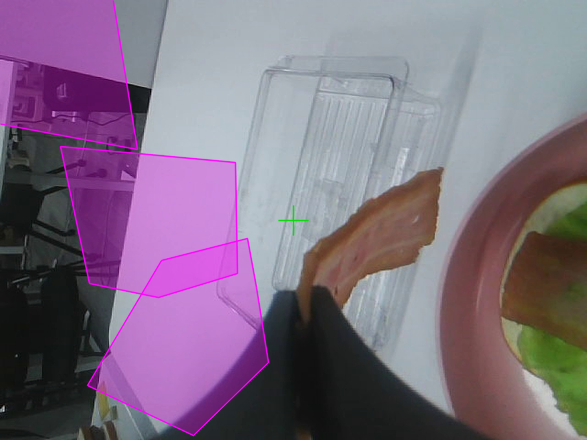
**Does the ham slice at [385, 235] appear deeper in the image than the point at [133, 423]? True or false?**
false

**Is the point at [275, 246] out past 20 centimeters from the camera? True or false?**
true

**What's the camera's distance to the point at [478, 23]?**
The camera is 27.1 centimeters from the point at [478, 23].

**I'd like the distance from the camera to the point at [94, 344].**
Maybe 307.7 centimeters.

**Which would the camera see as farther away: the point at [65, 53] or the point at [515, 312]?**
Farther: the point at [65, 53]

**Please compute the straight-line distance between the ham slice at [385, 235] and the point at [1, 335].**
roughly 243.7 centimeters

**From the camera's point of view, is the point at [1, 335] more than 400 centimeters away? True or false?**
false

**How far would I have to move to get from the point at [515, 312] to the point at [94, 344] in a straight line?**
About 332.4 centimeters.

